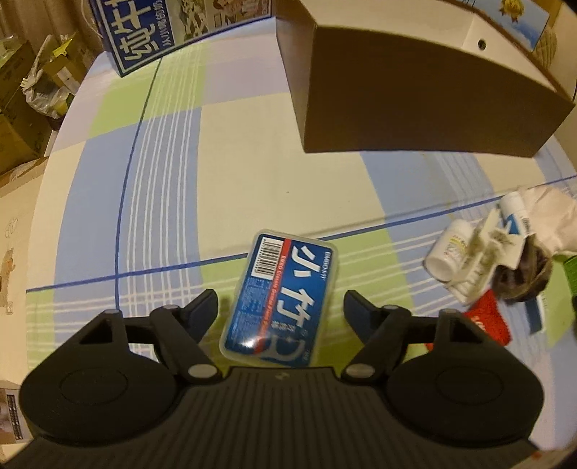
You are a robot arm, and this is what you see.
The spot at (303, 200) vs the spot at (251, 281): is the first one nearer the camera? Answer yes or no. no
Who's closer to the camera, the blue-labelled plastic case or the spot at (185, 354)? the spot at (185, 354)
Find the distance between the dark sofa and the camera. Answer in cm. not in the image
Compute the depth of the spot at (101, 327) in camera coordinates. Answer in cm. 7.5 centimeters
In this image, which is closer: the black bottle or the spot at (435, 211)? not visible
